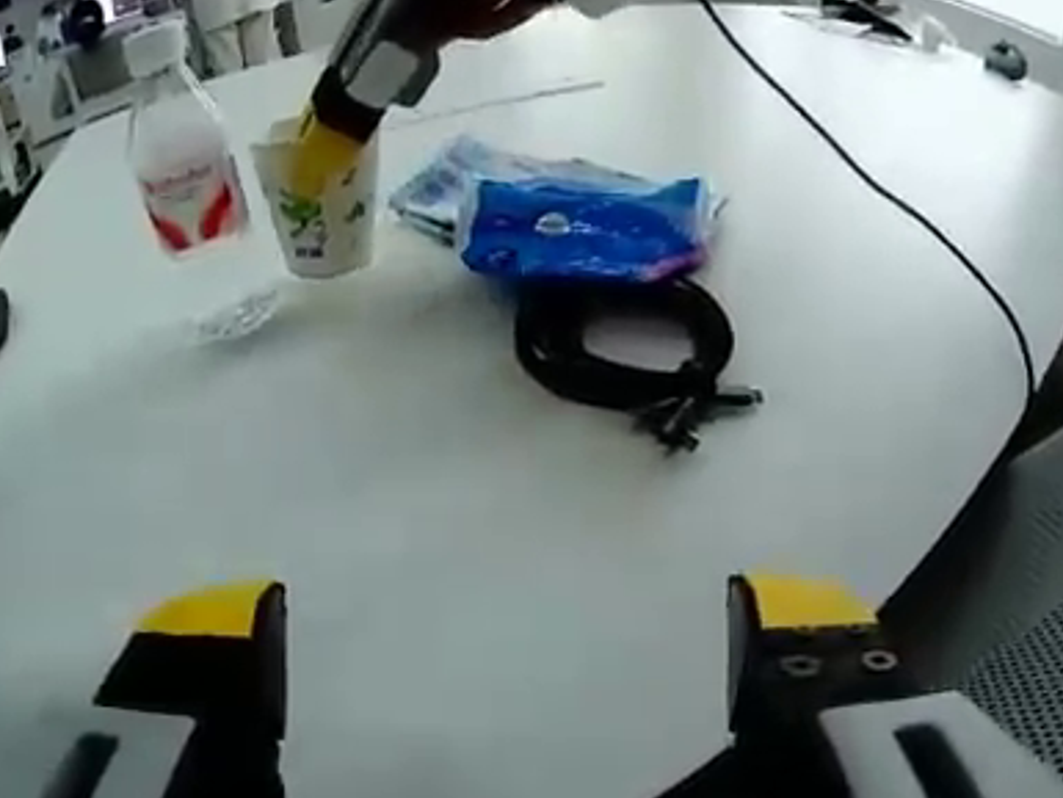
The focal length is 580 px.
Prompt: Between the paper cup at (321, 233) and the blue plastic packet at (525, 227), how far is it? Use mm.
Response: 112 mm

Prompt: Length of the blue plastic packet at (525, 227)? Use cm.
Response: 13.5 cm

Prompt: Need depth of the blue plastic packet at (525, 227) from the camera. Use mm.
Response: 321 mm

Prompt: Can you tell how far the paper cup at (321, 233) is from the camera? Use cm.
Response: 29.4 cm

